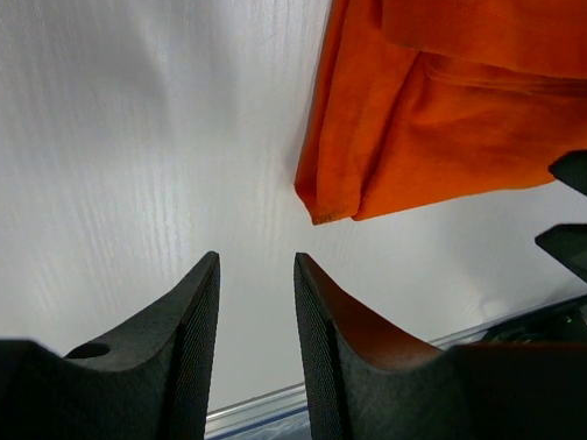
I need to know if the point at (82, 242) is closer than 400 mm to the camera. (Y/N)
Y
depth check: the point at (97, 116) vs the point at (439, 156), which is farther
point at (439, 156)
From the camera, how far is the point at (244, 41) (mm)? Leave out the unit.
155
